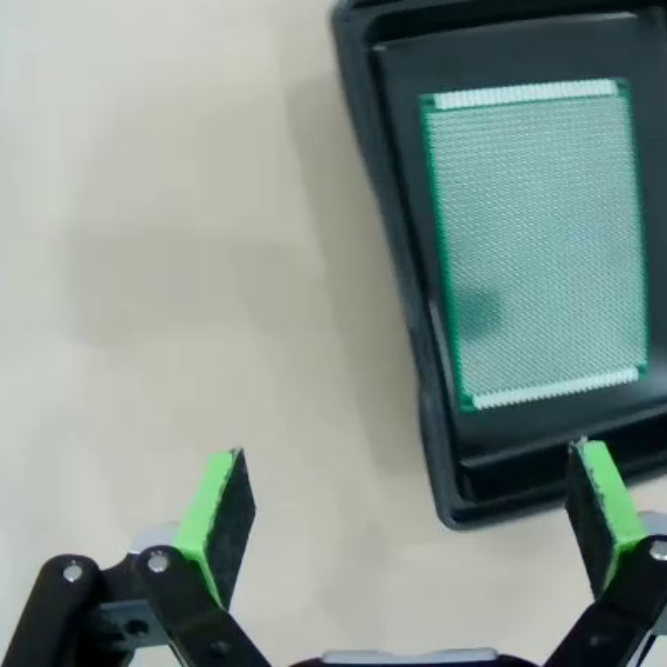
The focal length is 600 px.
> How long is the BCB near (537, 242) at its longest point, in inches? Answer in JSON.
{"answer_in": 4.8}
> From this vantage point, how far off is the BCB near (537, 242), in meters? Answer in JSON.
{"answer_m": 0.222}
